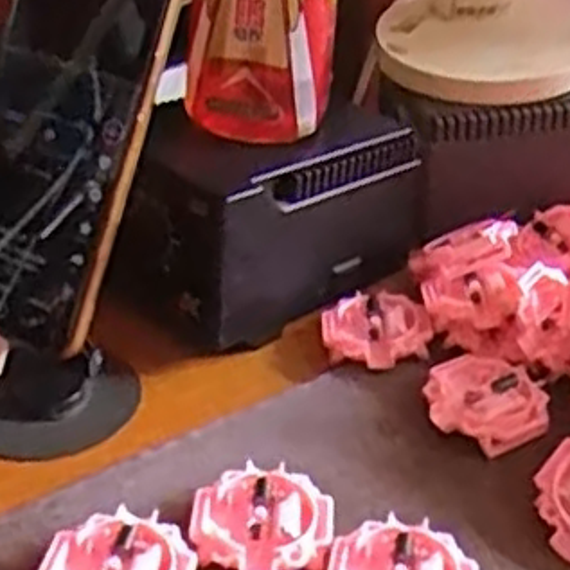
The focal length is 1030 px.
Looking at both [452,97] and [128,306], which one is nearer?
[128,306]

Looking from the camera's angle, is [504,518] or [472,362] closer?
[504,518]

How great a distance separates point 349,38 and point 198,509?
0.367 m

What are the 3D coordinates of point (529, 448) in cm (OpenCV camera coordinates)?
(10.5, 7.1, 44.4)

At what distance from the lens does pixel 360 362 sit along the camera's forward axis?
0.491 meters

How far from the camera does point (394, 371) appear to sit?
485 mm

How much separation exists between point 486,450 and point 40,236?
20.7 cm

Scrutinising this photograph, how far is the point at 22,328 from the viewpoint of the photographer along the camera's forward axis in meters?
0.418

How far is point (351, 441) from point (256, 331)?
0.084 metres

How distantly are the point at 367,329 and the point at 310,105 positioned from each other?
0.115 meters

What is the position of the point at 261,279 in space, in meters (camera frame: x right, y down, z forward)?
(-0.011, -0.003, 0.489)

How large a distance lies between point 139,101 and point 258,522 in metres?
0.165

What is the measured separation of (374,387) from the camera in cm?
47.7

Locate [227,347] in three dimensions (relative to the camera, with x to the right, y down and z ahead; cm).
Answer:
(-2.7, 3.0, 49.6)

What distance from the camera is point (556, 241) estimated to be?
54.5cm

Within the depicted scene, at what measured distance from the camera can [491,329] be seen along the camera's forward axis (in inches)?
19.36

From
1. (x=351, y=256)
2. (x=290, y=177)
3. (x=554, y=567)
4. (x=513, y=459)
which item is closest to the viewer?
(x=554, y=567)

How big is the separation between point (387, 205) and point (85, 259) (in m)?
0.201

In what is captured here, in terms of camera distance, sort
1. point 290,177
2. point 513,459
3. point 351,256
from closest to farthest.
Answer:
point 513,459, point 290,177, point 351,256

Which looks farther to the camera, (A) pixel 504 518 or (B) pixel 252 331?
(B) pixel 252 331

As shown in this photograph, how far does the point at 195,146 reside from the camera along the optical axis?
0.501 meters

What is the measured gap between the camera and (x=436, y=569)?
0.371m

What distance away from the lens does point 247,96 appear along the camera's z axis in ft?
1.633
